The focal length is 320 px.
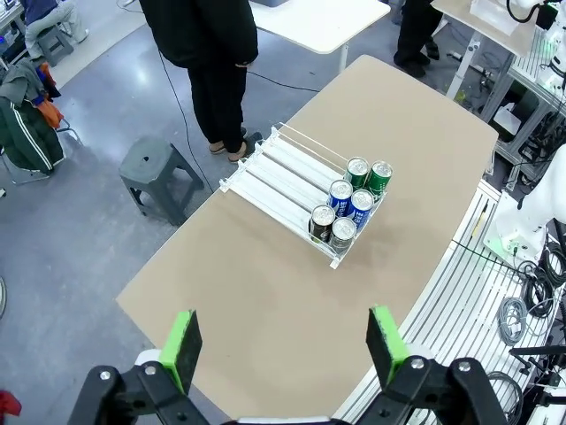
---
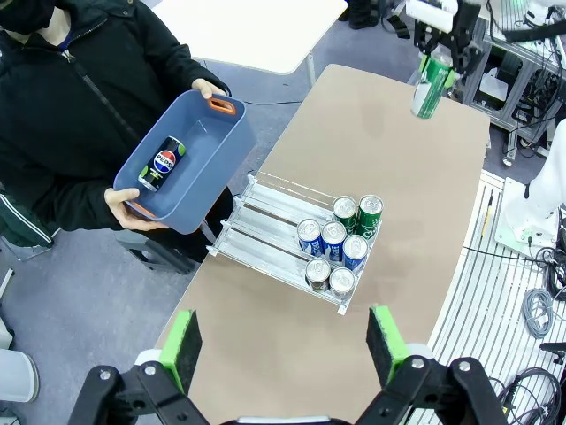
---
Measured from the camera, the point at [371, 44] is 231.1cm away.
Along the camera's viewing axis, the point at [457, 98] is 190.9cm out.
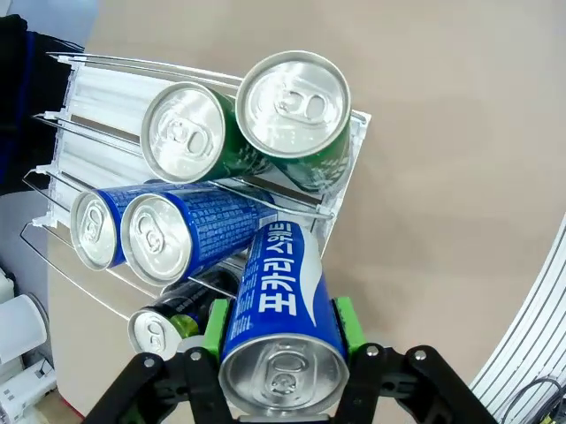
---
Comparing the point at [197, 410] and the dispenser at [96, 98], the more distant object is the dispenser at [96, 98].
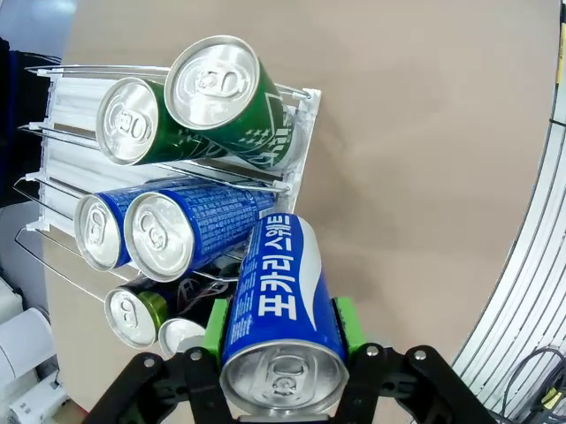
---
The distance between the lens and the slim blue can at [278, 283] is 12.9cm.
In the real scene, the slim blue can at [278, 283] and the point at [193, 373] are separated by 5.2cm, point to point.
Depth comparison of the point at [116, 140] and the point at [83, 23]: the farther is the point at [83, 23].
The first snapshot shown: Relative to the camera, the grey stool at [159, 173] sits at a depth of 145.5cm.
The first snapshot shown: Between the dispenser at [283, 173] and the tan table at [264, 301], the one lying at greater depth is the dispenser.
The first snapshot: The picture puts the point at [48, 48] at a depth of 253.2cm.
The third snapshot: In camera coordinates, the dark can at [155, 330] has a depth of 20.1cm.
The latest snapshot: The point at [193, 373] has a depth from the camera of 9.1cm.
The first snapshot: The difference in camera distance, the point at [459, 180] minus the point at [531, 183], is -93.3cm.
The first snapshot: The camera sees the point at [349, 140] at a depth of 92.1cm.
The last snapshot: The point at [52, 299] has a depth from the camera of 42.8cm.
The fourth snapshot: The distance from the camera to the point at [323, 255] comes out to 30.1cm.
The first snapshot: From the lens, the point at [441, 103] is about 99.0cm away.
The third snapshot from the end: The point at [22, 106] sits 43.1cm from the camera.
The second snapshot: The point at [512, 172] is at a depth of 167.0cm.
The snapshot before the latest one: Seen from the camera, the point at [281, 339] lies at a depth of 10.3cm.
